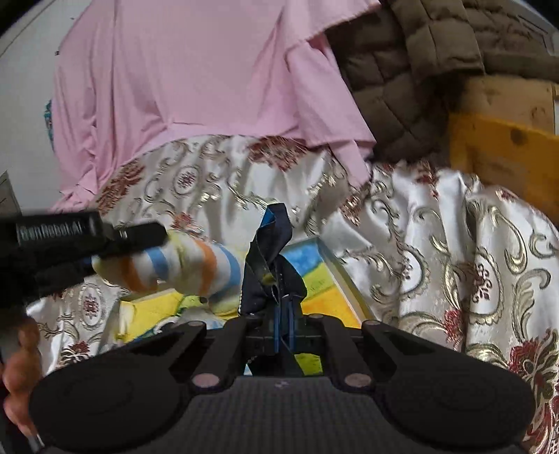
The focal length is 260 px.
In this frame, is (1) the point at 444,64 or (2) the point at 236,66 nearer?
(1) the point at 444,64

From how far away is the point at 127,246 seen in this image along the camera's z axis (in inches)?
5.72

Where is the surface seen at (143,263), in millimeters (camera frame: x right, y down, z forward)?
(-96, 14, 160)

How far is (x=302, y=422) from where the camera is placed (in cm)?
4.3

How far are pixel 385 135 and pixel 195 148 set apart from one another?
0.397 m

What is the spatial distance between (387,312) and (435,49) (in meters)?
0.395

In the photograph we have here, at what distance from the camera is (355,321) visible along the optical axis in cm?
27.6

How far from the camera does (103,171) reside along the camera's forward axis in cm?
74.0

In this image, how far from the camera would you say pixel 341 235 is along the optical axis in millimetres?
386

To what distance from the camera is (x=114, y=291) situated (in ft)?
1.264

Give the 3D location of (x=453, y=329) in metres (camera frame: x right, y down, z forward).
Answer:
(0.157, 0.080, 0.192)

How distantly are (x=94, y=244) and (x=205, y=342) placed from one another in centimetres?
7.7

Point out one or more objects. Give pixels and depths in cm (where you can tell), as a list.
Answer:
- tray (346,276): 30.7 cm
- dark navy cloth (268,271)

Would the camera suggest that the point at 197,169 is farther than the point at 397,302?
Yes

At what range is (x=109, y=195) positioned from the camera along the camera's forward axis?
1.635 ft

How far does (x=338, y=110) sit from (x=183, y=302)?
0.456 m

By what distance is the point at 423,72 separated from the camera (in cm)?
30.7

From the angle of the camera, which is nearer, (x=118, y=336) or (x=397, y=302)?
(x=397, y=302)
